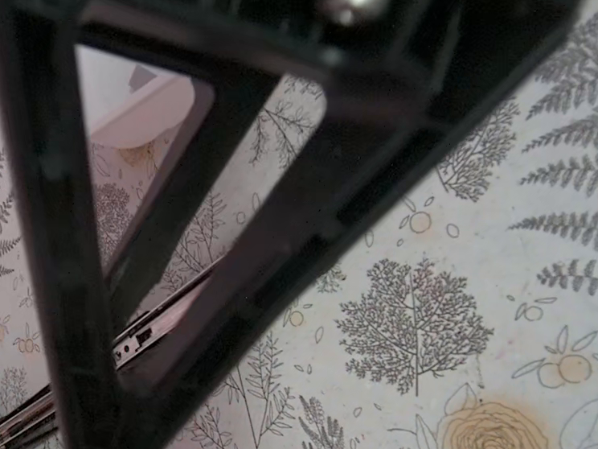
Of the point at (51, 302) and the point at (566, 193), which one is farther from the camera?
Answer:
point at (566, 193)
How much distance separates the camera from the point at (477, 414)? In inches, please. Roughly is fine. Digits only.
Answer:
11
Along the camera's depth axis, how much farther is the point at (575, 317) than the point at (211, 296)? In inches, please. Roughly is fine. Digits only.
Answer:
7
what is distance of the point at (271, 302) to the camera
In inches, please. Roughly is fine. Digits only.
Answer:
3
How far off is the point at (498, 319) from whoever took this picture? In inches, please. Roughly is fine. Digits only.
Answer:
11
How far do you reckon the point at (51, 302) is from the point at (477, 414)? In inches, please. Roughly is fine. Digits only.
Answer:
10
